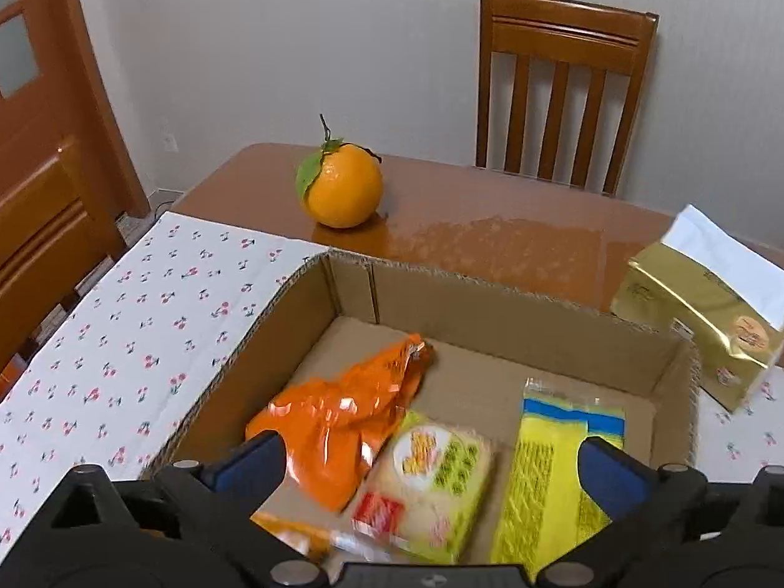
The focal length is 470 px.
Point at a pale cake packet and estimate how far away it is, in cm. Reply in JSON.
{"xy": [444, 477], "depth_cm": 24.1}
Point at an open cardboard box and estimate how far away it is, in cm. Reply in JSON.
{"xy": [512, 309], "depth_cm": 29.1}
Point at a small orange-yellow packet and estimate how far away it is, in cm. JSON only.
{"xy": [291, 530], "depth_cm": 22.3}
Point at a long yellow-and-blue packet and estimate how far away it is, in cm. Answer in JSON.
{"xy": [550, 465], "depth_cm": 25.3}
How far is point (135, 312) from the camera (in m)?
0.379
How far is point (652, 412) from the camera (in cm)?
29.0
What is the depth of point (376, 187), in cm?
42.3
